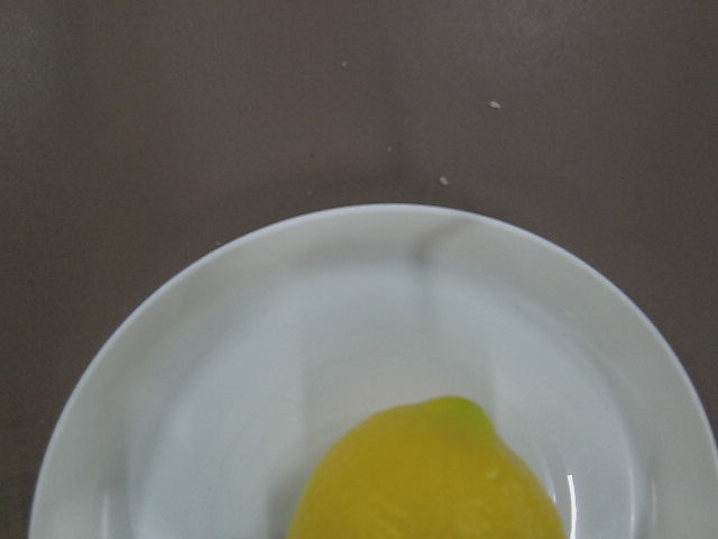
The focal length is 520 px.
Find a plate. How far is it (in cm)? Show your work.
Location: (214, 358)
Opposite edges: (85, 372), (684, 372)
Apparent size = 684 - 85 = 599 px
True size ≈ 16.0 cm
Depth = focal length · true size / apparent size = 520 · 16.0 / 599 = 13.9 cm
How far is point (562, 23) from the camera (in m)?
0.159
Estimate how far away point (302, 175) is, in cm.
15.4
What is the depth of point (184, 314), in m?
0.140
